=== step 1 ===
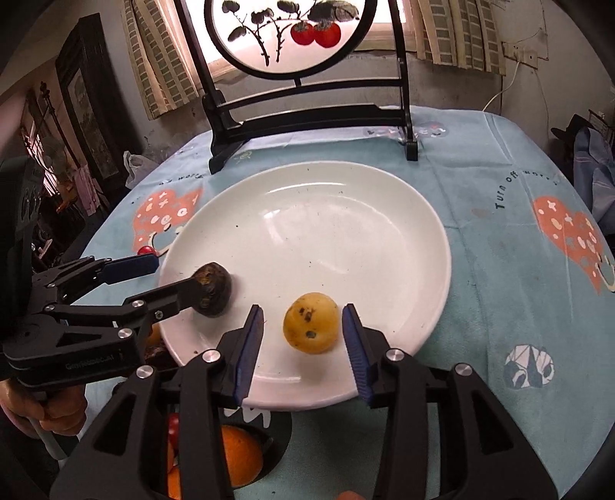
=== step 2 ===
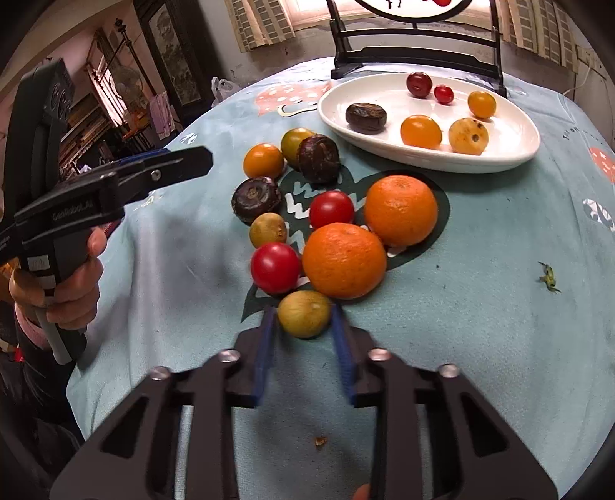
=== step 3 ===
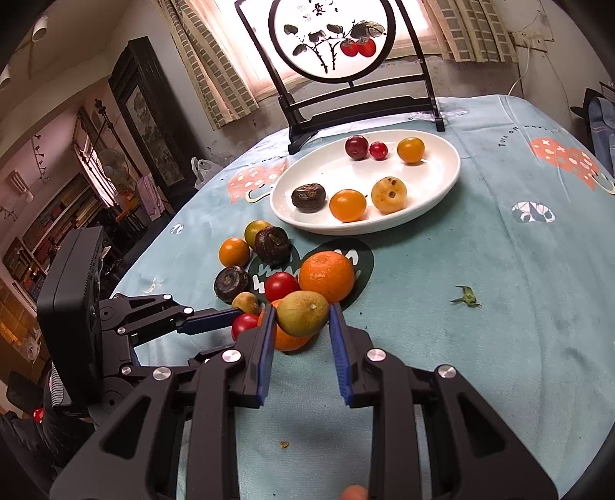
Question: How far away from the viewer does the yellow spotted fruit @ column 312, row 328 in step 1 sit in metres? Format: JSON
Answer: {"answer_m": 0.132}

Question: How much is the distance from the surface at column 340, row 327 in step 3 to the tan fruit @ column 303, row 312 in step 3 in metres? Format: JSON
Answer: {"answer_m": 0.024}

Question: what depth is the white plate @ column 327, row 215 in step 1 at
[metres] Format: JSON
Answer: {"answer_m": 0.243}

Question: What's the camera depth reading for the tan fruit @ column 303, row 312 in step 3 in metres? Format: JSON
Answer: {"answer_m": 0.114}

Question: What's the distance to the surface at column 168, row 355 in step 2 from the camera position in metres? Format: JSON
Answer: {"answer_m": 0.135}

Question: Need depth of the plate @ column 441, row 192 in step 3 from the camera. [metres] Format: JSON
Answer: {"answer_m": 0.185}

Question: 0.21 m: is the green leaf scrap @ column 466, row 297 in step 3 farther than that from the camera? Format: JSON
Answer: {"answer": false}

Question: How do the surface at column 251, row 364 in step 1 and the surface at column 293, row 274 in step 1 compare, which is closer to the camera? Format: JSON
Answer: {"answer": "surface at column 251, row 364 in step 1"}

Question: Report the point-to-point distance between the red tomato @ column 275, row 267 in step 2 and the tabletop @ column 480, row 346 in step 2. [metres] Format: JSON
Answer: {"answer_m": 0.121}

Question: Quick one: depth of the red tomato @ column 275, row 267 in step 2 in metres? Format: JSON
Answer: {"answer_m": 0.131}

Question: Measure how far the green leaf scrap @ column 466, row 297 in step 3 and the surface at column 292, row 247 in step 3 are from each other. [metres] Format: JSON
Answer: {"answer_m": 0.189}

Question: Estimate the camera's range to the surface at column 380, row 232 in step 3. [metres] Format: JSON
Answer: {"answer_m": 0.231}

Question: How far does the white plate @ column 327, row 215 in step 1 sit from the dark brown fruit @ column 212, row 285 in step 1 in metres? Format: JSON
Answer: {"answer_m": 0.133}

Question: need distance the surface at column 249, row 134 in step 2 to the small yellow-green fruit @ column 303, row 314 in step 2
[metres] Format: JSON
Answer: {"answer_m": 0.287}

